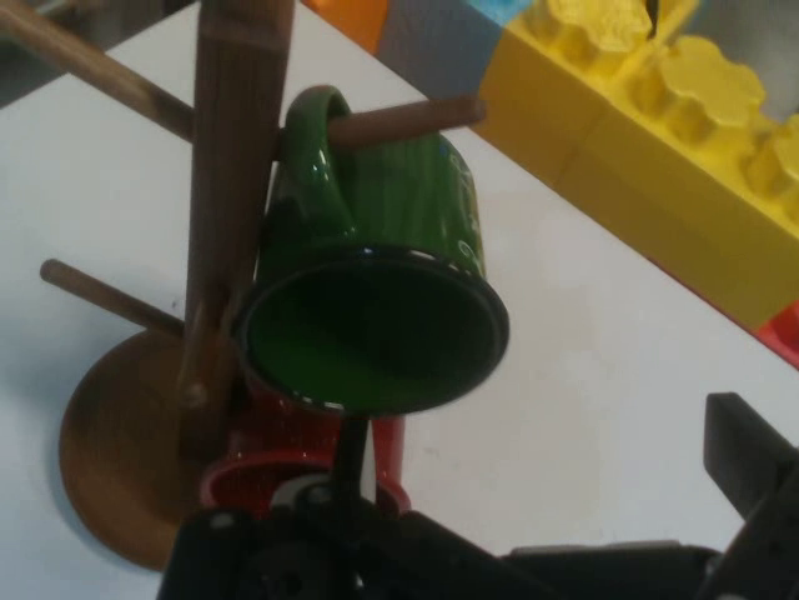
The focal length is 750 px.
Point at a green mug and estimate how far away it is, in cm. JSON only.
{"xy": [372, 315], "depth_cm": 29.1}
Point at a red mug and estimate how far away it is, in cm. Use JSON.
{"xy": [281, 440], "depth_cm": 31.6}
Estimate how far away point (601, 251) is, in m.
0.592
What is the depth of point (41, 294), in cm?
46.3
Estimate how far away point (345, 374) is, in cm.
27.3
